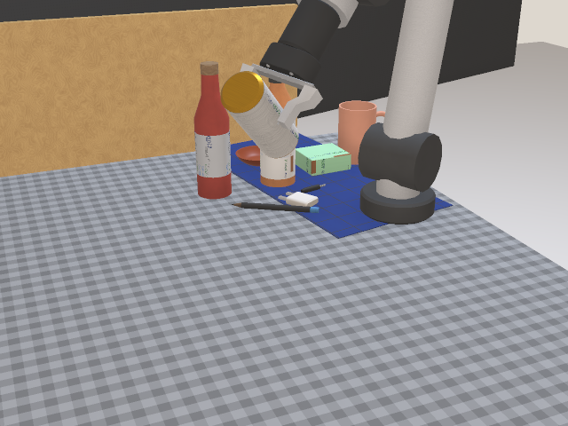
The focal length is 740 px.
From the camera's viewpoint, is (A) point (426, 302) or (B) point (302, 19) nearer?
(B) point (302, 19)

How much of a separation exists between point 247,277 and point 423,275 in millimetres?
247

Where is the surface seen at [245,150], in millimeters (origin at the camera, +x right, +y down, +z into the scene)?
(-77, -125, 1478)

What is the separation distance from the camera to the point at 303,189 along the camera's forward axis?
130.7 cm

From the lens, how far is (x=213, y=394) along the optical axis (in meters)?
0.79

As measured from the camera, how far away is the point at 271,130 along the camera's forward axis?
87.7cm

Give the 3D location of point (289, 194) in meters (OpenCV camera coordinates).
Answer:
(0.010, -0.032, 1.287)

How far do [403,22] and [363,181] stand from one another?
12.58 inches

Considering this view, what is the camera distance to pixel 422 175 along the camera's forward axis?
117.0 cm

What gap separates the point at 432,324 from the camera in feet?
3.02

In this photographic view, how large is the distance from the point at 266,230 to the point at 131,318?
0.31 meters

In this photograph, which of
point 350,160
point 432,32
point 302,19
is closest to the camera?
point 302,19

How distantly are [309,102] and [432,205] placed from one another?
412 mm

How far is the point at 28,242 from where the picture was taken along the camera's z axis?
3.724ft

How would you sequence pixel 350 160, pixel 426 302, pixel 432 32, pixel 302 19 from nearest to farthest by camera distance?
pixel 302 19
pixel 426 302
pixel 432 32
pixel 350 160

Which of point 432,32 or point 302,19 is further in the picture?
point 432,32

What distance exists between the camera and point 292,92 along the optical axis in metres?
1.87

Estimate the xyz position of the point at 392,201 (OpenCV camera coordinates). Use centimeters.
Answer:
(17.4, -1.8, 118.5)

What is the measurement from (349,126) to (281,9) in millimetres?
497

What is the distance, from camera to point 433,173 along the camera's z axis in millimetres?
1201

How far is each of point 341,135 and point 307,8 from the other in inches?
22.24

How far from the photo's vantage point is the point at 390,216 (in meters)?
1.18
